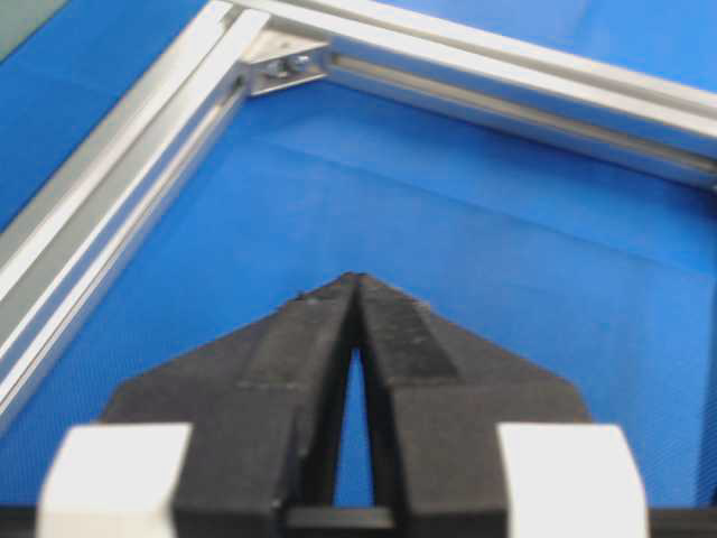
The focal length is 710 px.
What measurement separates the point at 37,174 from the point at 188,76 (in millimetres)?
69

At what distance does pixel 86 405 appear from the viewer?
0.217 metres

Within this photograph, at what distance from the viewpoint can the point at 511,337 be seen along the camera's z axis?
9.41 inches

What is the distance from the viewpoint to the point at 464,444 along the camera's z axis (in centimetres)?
6.7

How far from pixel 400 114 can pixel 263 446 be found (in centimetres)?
25.3

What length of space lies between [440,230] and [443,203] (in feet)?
0.045

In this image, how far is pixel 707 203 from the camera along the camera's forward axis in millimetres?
281

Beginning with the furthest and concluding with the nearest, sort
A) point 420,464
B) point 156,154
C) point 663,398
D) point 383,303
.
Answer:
point 156,154
point 663,398
point 383,303
point 420,464

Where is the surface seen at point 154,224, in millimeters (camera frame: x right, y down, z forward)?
(-70, -14, 260)

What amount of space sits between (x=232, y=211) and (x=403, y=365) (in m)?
0.191

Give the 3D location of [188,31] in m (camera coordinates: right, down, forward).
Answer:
(-0.066, -0.097, 0.298)

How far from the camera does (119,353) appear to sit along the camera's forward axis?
228 millimetres

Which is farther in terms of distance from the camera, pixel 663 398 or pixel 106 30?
pixel 106 30

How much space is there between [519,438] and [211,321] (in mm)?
180

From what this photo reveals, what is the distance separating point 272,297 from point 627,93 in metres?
0.159

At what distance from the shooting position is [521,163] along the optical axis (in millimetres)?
290

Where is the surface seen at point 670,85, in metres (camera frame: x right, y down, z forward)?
(0.125, -0.069, 0.274)

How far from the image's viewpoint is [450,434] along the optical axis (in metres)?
0.069

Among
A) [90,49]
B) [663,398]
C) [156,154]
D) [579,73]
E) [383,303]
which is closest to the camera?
[383,303]

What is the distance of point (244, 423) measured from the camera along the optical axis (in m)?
0.070

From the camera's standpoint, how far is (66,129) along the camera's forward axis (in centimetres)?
29.0

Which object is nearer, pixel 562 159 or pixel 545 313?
pixel 545 313
